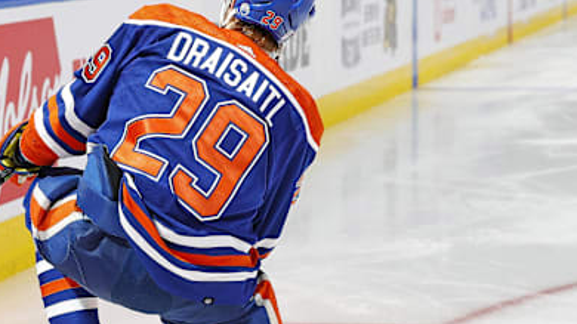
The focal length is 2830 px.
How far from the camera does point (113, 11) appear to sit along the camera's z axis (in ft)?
35.5

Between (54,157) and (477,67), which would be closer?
(54,157)

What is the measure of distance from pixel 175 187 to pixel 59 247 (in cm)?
38

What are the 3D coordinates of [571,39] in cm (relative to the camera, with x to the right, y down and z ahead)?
(279, -121, 2788)

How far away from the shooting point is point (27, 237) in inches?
374

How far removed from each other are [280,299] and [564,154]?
18.6 ft

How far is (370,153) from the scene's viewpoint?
14253 millimetres

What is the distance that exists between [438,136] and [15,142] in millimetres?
9867

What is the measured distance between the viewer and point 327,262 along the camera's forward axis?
9.44 metres

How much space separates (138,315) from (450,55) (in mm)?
14499

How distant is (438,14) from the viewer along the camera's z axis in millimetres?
21620

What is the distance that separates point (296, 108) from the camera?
5.07 m

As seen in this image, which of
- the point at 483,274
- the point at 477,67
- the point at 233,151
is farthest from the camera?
the point at 477,67

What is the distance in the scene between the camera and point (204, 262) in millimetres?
5051

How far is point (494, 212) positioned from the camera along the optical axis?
11.1 meters

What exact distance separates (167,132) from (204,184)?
0.12 m

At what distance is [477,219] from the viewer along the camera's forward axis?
35.5ft

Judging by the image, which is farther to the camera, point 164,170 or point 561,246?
point 561,246

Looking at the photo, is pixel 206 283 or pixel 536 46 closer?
pixel 206 283

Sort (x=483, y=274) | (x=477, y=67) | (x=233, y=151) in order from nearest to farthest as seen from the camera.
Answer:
(x=233, y=151), (x=483, y=274), (x=477, y=67)

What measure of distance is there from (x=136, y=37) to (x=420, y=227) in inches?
214

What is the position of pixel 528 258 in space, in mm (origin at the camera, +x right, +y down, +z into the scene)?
(808, 323, 9511)

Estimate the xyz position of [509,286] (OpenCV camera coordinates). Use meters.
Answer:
(0.68, 0.38, 8.76)
